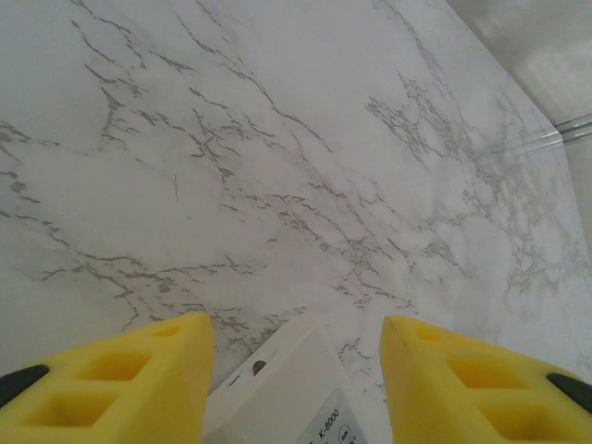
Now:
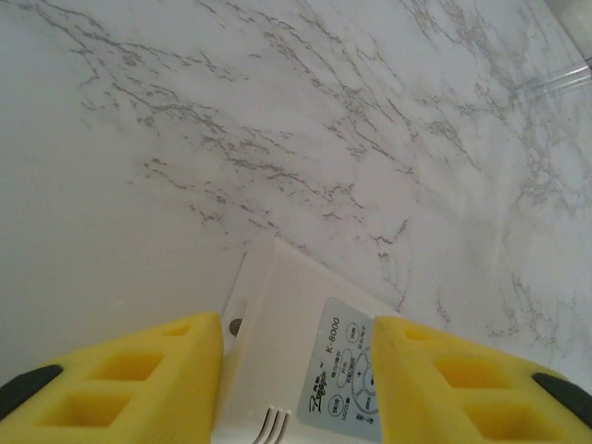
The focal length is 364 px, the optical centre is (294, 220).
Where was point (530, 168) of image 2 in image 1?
[515, 257]
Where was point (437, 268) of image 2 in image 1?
hidden
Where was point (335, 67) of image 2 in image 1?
[341, 224]
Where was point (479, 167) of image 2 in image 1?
[470, 275]
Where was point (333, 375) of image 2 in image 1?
out of view
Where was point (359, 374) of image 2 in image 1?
out of view
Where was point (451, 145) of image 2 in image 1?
[445, 262]
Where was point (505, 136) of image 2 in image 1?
[492, 233]
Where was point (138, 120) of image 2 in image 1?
hidden
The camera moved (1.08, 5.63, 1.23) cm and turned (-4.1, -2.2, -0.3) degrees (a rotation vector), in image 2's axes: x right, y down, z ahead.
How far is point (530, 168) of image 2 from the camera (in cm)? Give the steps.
Match in image 1: (515, 257)
Lens distortion: small
Without the rotation = (515, 257) rotated by (4.1, 2.2, 0.3) degrees = (533, 233)
Shift in y = 233 - 168 = 65 px
Pixels from centre = 233 - 220 = 13 px
Depth = (focal length * move down - pixels from centre * move ahead) / shift = (364 * 5.63 - 13 * 1.23) / 65 = (2049.32 - 15.99) / 65 = 2033.33 / 65 = 31.3 cm
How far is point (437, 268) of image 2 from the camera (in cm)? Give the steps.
Match in image 1: hidden, so can't triangulate
Depth by eye ~ 18.6 cm
